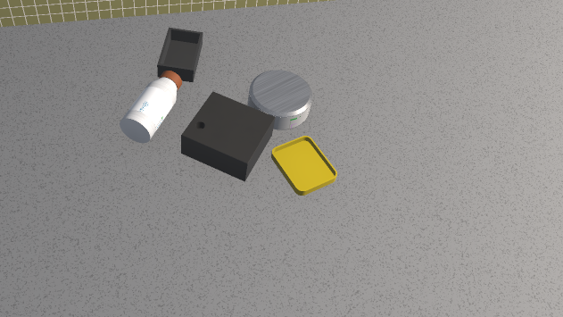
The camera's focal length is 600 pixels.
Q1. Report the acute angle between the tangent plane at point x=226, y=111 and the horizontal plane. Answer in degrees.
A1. 0

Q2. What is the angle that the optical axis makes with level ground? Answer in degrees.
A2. 53

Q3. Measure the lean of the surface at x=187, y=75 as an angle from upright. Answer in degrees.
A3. 0

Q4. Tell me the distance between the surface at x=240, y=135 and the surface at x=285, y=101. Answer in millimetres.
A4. 87

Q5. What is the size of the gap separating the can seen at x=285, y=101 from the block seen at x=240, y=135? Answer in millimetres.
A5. 6

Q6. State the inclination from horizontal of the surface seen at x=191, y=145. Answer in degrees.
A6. 90

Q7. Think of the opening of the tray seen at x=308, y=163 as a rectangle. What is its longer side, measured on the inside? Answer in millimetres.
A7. 70

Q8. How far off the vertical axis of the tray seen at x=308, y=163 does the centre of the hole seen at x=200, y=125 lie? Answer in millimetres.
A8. 136

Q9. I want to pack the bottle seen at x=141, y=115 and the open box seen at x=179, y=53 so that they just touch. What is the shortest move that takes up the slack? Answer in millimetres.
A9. 15

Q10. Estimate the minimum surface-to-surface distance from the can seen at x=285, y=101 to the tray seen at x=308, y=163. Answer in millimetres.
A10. 20

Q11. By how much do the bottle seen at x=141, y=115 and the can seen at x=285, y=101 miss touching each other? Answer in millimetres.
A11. 91

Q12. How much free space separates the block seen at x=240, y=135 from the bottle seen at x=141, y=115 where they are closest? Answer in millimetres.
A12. 38

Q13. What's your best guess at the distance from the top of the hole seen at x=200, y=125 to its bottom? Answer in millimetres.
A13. 12

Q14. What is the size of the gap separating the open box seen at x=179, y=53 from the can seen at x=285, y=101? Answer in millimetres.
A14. 82

